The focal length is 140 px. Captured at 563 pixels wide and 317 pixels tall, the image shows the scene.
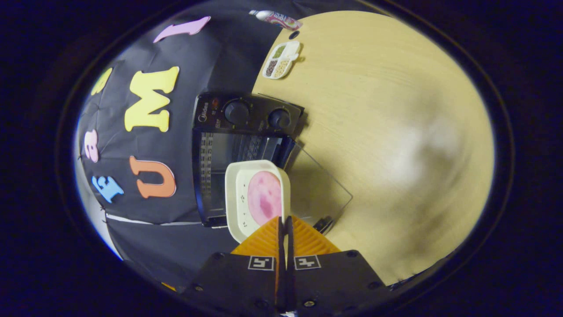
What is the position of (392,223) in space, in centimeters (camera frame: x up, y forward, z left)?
(-9.7, 12.8, -15.1)

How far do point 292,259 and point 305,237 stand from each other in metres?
0.031

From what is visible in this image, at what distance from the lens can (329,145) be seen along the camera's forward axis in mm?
224

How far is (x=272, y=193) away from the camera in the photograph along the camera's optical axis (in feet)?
0.537

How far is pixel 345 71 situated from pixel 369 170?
19.0 cm

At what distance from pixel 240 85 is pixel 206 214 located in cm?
57.9

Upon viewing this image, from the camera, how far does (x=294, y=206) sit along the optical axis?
306 mm

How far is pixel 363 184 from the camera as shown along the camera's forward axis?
17.4 cm

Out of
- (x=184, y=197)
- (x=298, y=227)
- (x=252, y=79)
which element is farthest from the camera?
(x=184, y=197)

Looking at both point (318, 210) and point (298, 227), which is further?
point (318, 210)

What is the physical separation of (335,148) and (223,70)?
58.3 cm

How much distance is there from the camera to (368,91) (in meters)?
0.153

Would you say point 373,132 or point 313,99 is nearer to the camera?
point 373,132

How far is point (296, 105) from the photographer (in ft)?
0.882

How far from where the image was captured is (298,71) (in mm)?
270

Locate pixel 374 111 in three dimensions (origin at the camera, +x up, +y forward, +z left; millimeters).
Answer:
(79, 153, -129)

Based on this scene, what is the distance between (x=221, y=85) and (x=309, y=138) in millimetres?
505

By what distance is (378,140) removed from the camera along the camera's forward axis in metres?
0.154

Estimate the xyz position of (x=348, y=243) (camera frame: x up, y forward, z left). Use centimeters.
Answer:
(-16.1, 18.3, -11.4)

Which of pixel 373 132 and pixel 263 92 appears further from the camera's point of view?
pixel 263 92

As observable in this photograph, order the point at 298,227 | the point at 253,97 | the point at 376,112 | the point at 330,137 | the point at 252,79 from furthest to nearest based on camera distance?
the point at 252,79 → the point at 330,137 → the point at 253,97 → the point at 376,112 → the point at 298,227

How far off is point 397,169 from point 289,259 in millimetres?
166

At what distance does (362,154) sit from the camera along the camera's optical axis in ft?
0.577
